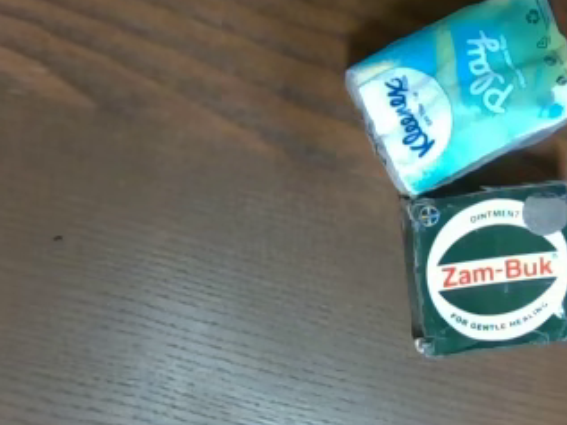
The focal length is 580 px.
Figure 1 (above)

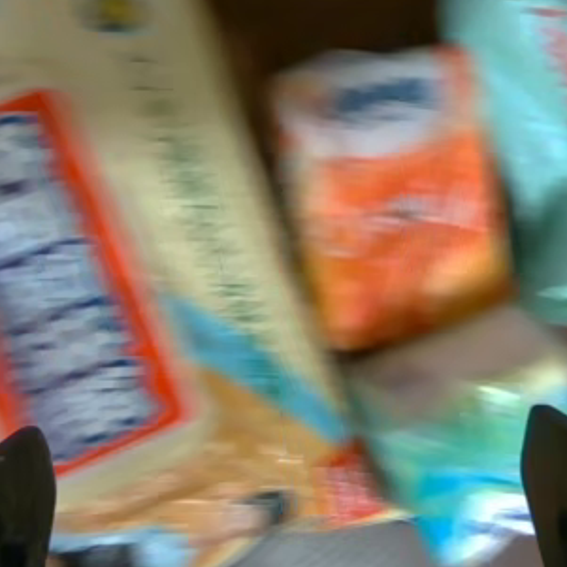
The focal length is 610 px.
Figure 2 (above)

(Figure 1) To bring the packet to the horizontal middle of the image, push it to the left.
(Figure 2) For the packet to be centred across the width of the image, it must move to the left.
